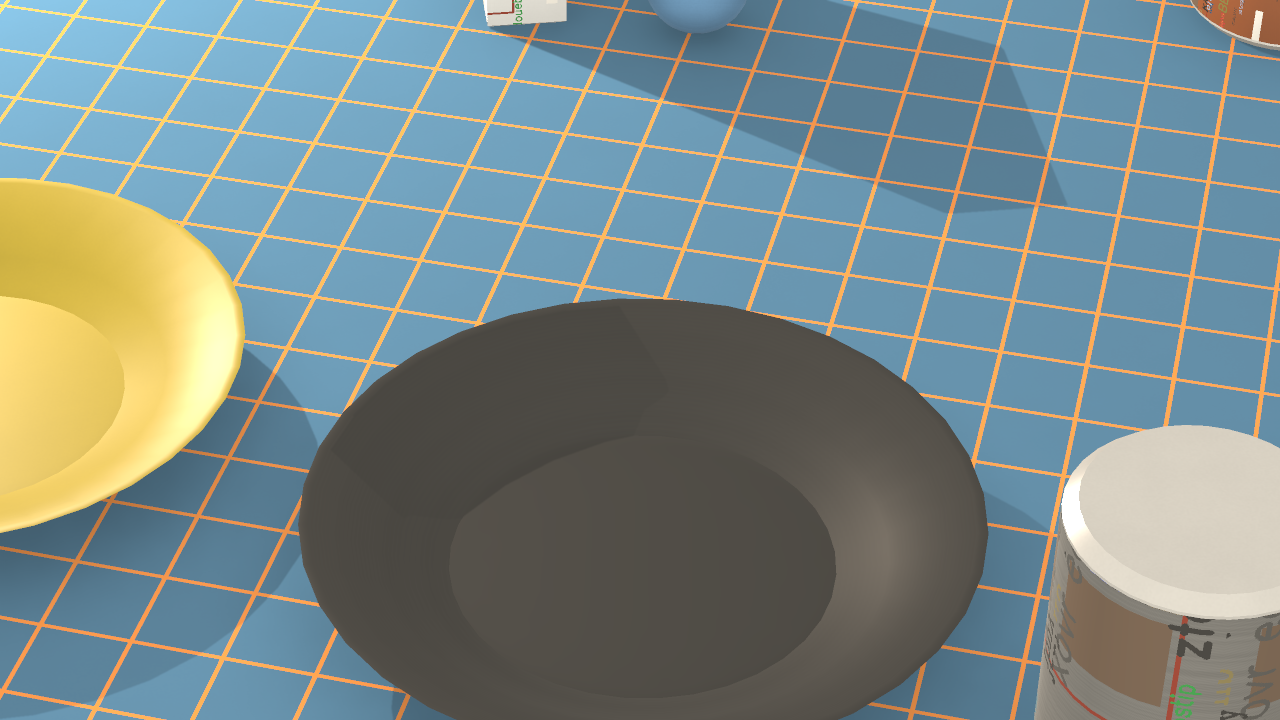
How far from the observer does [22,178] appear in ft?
3.494

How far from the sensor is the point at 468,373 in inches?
39.11

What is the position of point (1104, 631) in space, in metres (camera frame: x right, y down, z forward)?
(0.119, 0.070, 0.804)

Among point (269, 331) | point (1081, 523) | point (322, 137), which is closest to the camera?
point (1081, 523)

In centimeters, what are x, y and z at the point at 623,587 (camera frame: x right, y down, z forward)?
(-0.5, 6.8, 93.9)

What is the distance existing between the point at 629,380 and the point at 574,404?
0.020 metres

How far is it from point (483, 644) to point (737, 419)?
126mm

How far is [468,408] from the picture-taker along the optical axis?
0.988 metres

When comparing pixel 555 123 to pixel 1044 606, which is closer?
pixel 1044 606

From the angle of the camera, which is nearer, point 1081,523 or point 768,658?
point 1081,523

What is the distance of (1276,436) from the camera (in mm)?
1003

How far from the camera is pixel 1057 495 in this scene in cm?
98.0

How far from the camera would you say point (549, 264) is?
1070 mm

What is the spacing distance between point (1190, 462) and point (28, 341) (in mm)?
403

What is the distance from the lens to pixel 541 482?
0.976 metres

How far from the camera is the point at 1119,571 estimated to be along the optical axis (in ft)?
2.601

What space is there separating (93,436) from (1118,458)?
342 mm
